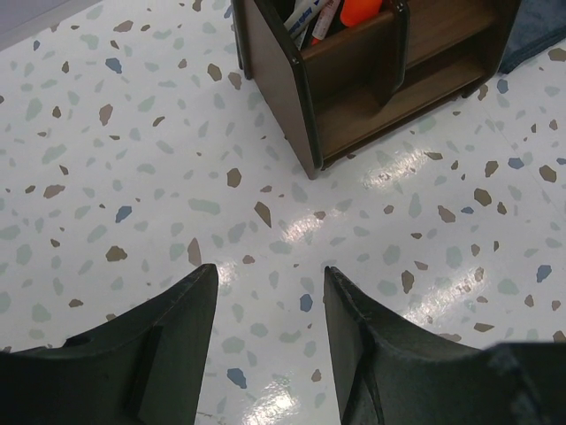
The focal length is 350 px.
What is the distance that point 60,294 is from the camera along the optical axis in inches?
12.37

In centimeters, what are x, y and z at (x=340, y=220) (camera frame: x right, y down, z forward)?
(4.9, 0.4, 32.7)

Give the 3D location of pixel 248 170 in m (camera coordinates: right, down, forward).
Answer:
(-0.038, -0.043, 0.334)

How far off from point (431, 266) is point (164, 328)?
29.0 centimetres

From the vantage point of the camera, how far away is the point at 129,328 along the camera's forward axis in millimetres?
80

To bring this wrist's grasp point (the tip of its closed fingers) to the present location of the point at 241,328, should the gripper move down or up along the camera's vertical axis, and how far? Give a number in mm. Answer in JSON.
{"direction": "down", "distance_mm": 78}

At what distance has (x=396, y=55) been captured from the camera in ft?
0.787

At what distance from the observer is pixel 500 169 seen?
0.336 metres

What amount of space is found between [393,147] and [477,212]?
0.101m

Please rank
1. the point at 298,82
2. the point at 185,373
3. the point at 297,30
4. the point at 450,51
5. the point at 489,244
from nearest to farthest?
the point at 185,373
the point at 298,82
the point at 297,30
the point at 450,51
the point at 489,244

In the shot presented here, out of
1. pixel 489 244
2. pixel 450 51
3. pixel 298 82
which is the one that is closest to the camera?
pixel 298 82

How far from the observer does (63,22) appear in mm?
356

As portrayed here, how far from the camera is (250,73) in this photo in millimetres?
336

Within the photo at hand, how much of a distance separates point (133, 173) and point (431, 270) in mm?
299

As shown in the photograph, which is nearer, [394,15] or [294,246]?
[394,15]

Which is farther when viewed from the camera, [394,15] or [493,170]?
[493,170]

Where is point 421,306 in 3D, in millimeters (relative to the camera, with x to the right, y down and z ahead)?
(122, 84, 315)

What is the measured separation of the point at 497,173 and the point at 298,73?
238 millimetres

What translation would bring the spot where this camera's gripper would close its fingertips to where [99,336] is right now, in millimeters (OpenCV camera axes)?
(-33, 2, -74)

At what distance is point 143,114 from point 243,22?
145 millimetres

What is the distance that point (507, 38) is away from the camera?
27.4cm

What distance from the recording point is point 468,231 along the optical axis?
0.326 m

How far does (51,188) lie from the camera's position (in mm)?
329

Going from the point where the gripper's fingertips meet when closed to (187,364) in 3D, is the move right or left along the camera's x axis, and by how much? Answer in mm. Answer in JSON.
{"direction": "left", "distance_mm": 22}

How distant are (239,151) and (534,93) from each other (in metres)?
0.307

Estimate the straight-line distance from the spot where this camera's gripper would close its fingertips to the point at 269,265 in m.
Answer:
0.174

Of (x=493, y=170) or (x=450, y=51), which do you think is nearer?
(x=450, y=51)
